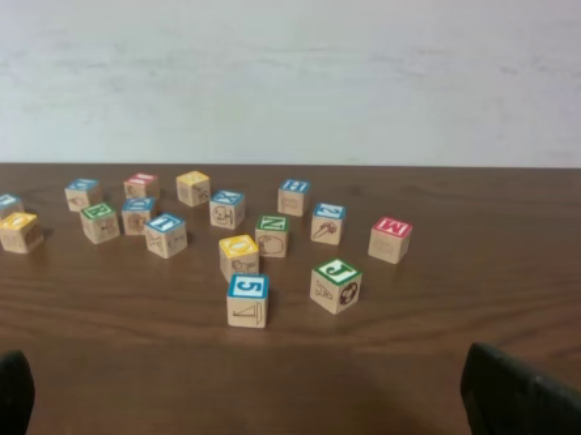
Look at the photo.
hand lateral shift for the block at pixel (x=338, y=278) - 7.8 cm right
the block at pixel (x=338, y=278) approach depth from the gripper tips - 22.4 cm
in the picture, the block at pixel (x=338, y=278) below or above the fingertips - Above
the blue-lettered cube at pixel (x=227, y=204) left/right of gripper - Left
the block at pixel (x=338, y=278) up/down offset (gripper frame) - 10.4 cm down
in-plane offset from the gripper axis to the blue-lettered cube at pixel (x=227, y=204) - 1.6 cm left; 9.0 cm down
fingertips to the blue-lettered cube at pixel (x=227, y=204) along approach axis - 35.4 cm
